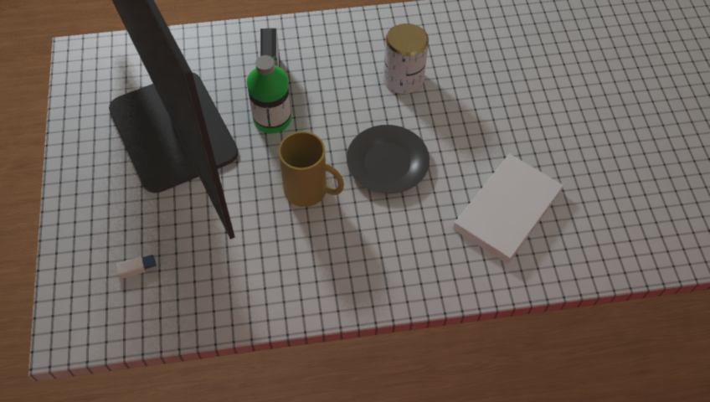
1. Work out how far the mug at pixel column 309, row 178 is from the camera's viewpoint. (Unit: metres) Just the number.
1.20
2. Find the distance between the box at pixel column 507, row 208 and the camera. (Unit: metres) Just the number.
1.24
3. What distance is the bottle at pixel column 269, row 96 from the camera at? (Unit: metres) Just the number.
1.26
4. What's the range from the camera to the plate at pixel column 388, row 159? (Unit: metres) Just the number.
1.31
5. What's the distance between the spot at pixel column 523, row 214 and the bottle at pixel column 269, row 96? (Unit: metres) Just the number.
0.45
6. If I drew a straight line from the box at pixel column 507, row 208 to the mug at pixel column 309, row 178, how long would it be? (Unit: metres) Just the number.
0.32
